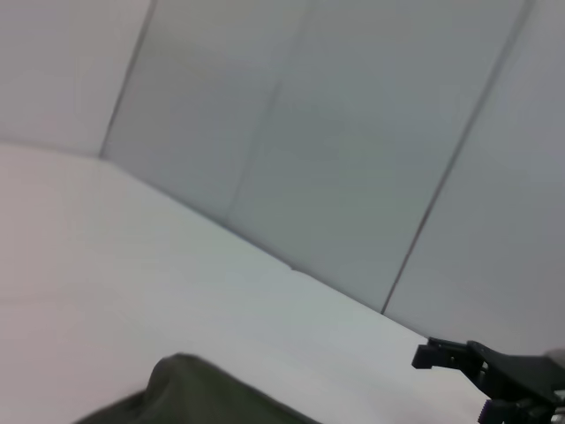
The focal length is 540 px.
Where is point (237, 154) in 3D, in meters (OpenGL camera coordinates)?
(-0.080, 0.128, -1.119)

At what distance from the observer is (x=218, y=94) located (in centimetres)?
114.1

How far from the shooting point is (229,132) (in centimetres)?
112.9

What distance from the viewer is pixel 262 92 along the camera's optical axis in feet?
3.58

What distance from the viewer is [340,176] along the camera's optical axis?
3.308ft

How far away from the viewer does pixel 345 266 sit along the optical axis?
1003 mm

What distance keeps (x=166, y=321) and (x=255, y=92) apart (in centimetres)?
62.2

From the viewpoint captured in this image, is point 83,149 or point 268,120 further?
point 83,149

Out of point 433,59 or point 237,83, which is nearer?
point 433,59

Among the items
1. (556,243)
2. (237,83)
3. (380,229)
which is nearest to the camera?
(556,243)

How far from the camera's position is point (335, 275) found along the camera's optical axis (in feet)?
3.33

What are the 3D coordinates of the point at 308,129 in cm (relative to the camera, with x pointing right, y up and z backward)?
(6.2, 16.7, -104.1)

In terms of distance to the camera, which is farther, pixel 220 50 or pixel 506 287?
pixel 220 50

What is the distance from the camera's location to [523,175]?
0.86 meters

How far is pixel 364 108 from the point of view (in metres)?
0.99

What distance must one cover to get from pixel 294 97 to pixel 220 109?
6.90 inches

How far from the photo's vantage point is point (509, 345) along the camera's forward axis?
0.87m

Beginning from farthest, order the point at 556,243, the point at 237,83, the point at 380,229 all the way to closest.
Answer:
the point at 237,83
the point at 380,229
the point at 556,243

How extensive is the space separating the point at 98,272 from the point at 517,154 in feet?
2.16

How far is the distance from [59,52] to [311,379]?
34.36 inches

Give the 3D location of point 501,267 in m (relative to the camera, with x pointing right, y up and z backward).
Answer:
(0.365, -0.083, -0.877)

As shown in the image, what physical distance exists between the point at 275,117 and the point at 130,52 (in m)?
0.41

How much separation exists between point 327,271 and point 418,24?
1.542ft
